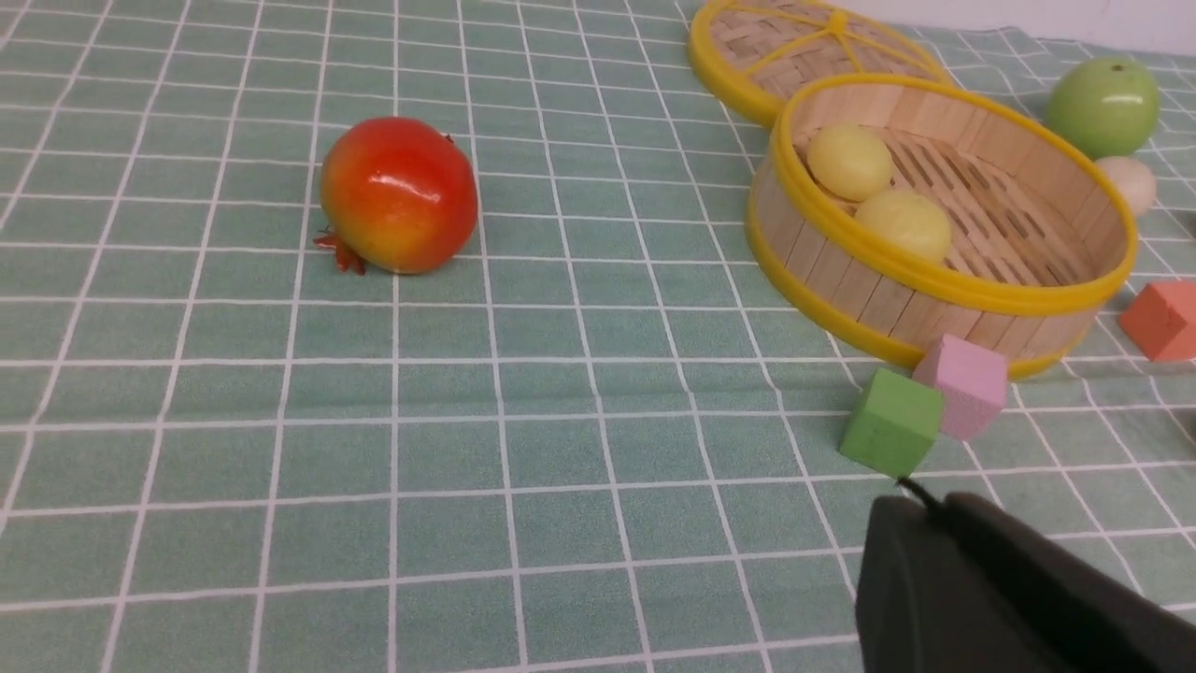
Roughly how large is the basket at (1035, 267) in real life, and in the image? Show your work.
True span ≈ 19.2 cm
Edge pixels: (770, 147), (1097, 310)
Span in the image = √((1097 - 770)² + (310 - 147)²) = 365 px
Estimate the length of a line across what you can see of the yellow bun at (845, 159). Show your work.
True span ≈ 5.3 cm
Edge pixels: (810, 142), (890, 181)
Span in the image = √((890 - 810)² + (181 - 142)²) = 89 px
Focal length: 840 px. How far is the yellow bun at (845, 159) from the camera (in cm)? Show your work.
Depth = focal length · true span / span in the image = 840 · 5.3 / 89 = 50.0 cm
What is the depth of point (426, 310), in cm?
42.7
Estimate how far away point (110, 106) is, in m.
0.495
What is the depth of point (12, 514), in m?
0.317
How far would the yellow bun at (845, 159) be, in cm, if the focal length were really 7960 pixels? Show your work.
Depth = focal length · true span / span in the image = 7960 · 5.3 / 89 = 474.0 cm
